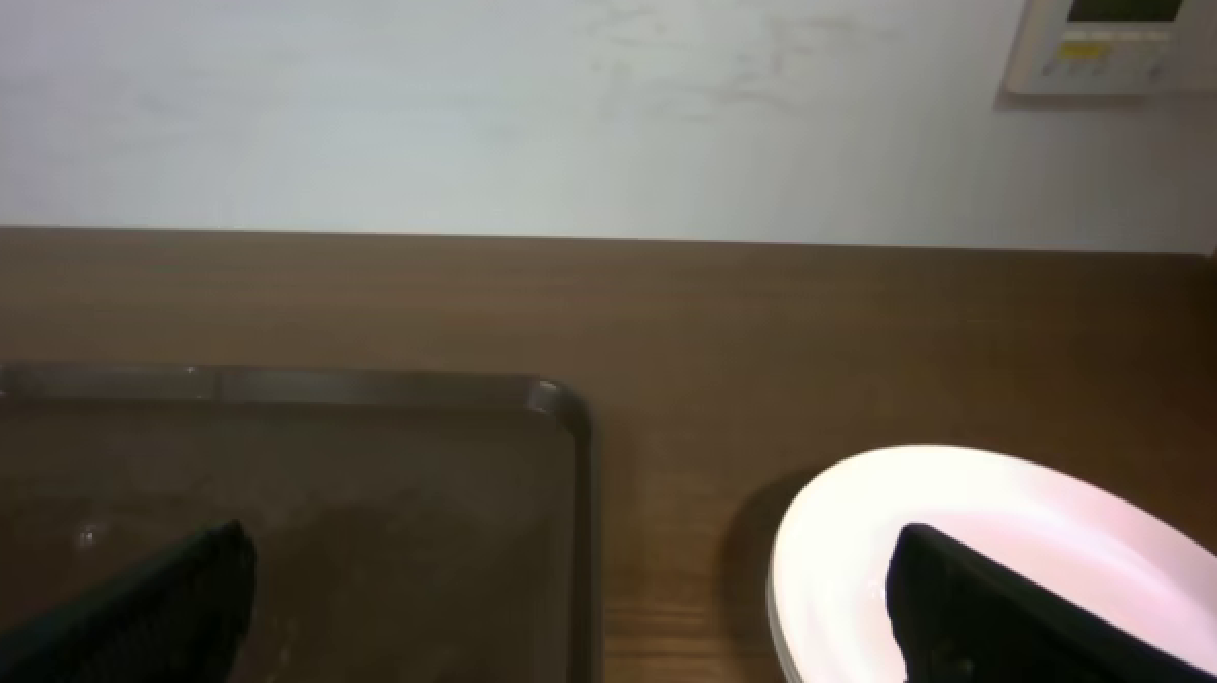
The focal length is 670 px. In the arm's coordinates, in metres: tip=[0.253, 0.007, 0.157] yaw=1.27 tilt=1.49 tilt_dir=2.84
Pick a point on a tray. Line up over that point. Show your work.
Tray: pixel (325, 497)
Where the gripper would land: below the image
Gap right in the image ~ -0.122 m
Gap up in the image ~ 0.182 m
Image right, in the arm's axes = (cos(yaw), sin(yaw)) = (cos(1.27), sin(1.27)) = (0.296, 0.955)
Image up, in the arm's axes = (-sin(yaw), cos(yaw)) = (-0.955, 0.296)
Move = gap right * image right + gap up * image up = -0.122 * (0.296, 0.955) + 0.182 * (-0.955, 0.296) = (-0.210, -0.063) m
New position = tip + move = (0.253, 0.007) + (-0.210, -0.063) = (0.043, -0.056) m
Distance to move = sqrt((-0.210)**2 + (-0.063)**2) = 0.219 m
Already lined up (within 0.02 m)? 0.219 >= 0.02, so no
